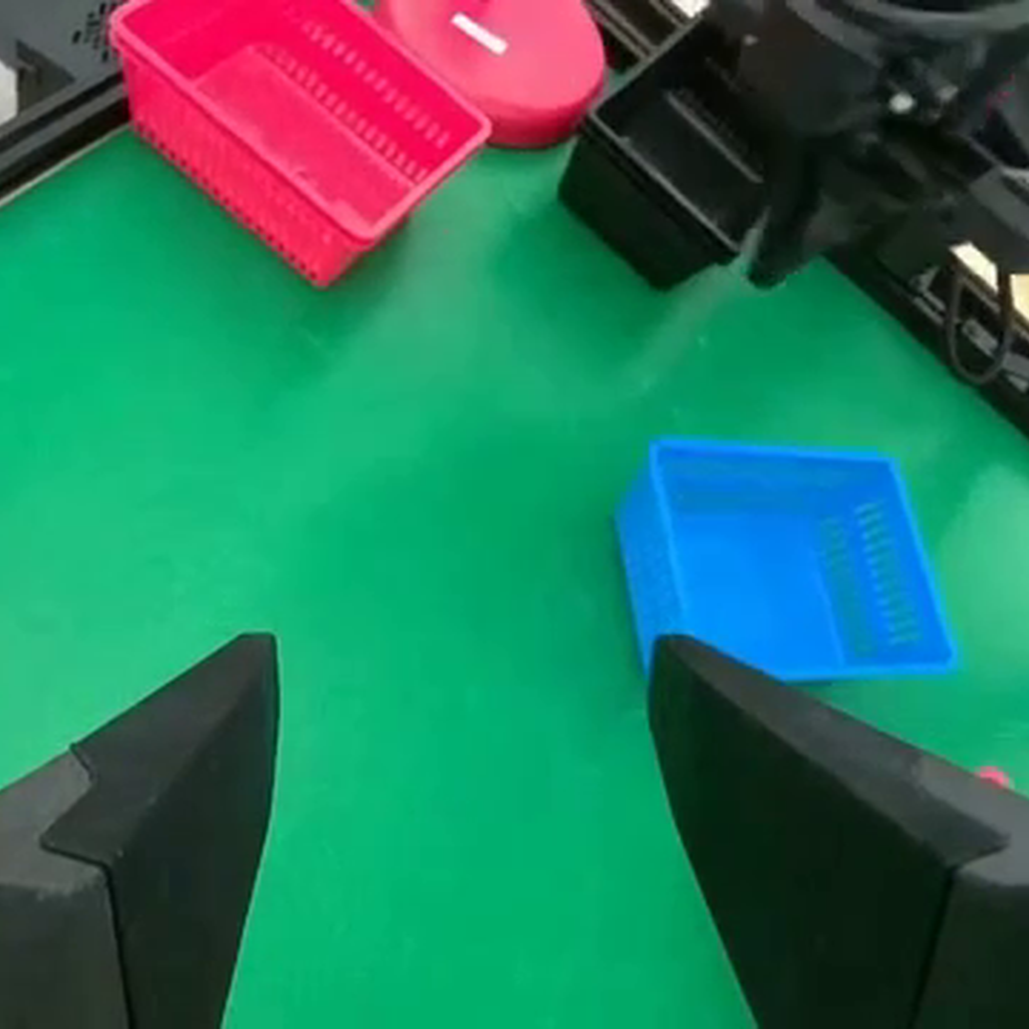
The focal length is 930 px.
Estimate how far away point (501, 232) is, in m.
0.518
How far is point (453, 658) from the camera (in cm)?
41.3
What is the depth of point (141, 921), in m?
0.065
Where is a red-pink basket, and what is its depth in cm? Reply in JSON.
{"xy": [290, 104], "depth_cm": 49.0}
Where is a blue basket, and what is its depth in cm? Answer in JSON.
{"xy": [770, 541], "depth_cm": 49.5}
